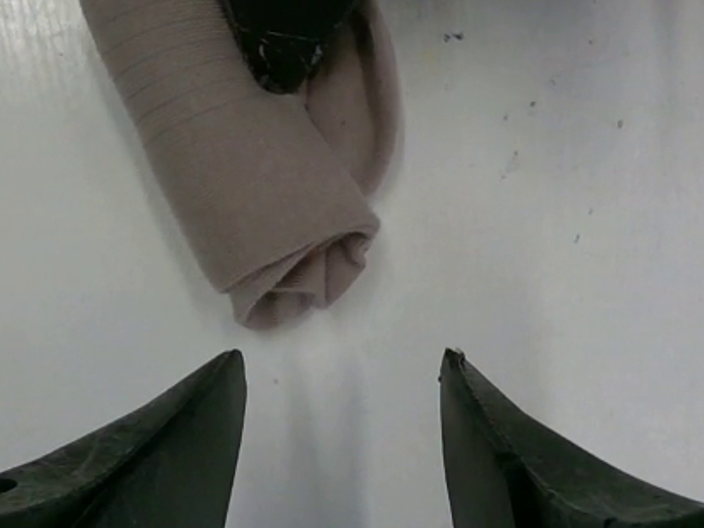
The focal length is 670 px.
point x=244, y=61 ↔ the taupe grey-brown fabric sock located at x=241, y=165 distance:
2.7 cm
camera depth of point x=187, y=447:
10.2 cm
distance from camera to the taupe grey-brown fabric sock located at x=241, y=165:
16.6 cm
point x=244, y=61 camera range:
17.1 cm
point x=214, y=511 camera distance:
12.0 cm
